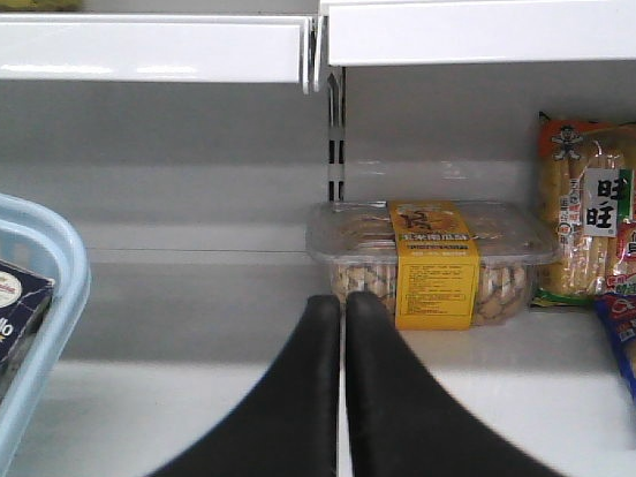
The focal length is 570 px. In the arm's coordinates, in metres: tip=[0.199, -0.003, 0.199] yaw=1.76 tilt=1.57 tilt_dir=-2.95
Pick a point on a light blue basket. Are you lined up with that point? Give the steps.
Light blue basket: pixel (13, 229)
Spot straight below the gripper: below the image
Offset right in the image ≈ -0.189 m
Offset up in the image ≈ 0.208 m
Image right, in the arm's axes = (cos(yaw), sin(yaw)) = (cos(1.76), sin(1.76)) = (-0.188, 0.982)
Image up, in the arm's axes = (-sin(yaw), cos(yaw)) = (-0.982, -0.188)
Move = offset right × image right + offset up × image up = -0.189 × (-0.188, 0.982) + 0.208 × (-0.982, -0.188) = (-0.169, -0.225) m
New position = tip + move = (0.199, -0.003) + (-0.169, -0.225) = (0.030, -0.228) m
Length of the move = √((-0.169)² + (-0.225)²) = 0.281 m
Lined up (within 0.02 m)? 0.281 ≥ 0.02, so no
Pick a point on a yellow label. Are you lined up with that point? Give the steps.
Yellow label: pixel (436, 245)
Spot straight below the gripper: below the image
Offset right in the image ≈ 0.094 m
Offset up in the image ≈ 0.369 m
Image right, in the arm's axes = (cos(yaw), sin(yaw)) = (cos(1.76), sin(1.76)) = (-0.188, 0.982)
Image up, in the arm's axes = (-sin(yaw), cos(yaw)) = (-0.982, -0.188)
Move = offset right × image right + offset up × image up = 0.094 × (-0.188, 0.982) + 0.369 × (-0.982, -0.188) = (-0.380, 0.023) m
New position = tip + move = (0.199, -0.003) + (-0.380, 0.023) = (-0.181, 0.020) m
Length of the move = √((-0.380)² + 0.023²) = 0.381 m
Lined up (within 0.02 m)? 0.381 ≥ 0.02, so no
